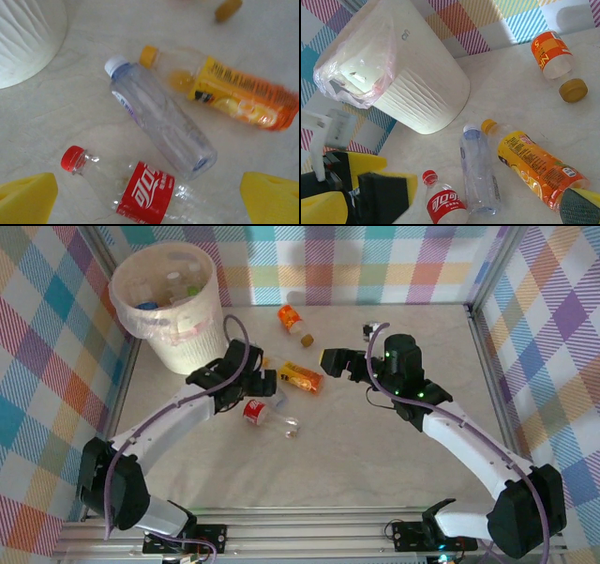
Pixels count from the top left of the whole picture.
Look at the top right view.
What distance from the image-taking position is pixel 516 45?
0.571 m

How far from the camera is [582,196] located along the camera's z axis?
3.11 inches

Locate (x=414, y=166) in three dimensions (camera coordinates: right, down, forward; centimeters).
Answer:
(-9.3, 14.3, 55.5)

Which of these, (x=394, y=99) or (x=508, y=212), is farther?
(x=394, y=99)

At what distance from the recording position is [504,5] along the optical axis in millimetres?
502

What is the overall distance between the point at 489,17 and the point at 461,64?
0.179m

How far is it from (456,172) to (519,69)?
28.0 cm

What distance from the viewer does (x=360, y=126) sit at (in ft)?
2.418

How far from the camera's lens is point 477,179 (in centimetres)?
36.1

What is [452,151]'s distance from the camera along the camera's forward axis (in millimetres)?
501

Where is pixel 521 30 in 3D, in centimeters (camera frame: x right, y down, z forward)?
(17.4, -20.2, 53.9)

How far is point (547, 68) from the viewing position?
0.404 meters

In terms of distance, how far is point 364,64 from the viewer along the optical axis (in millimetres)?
399

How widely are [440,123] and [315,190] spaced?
36.2cm

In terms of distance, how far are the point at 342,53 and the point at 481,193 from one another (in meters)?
0.334

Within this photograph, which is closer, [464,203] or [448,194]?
[448,194]

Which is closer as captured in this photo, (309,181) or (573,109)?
(309,181)
